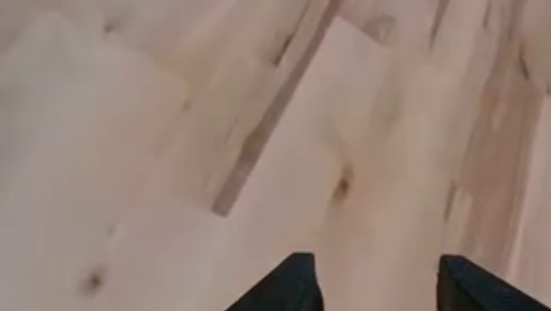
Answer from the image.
### how far away is point (286, 189) from the camera in this shot
Use mm. Roughly is fine. Number only.
323

### Give me the range from the camera to point (8, 101). Use mm. Roughly is fine. Number only.
287

### Give me the range from the camera to point (413, 85). Use mm. Roughly is fine. Number only.
392

### Could you work out the distance between point (426, 142) and point (8, 101) in mm? Roughly is fine. Number only.
242

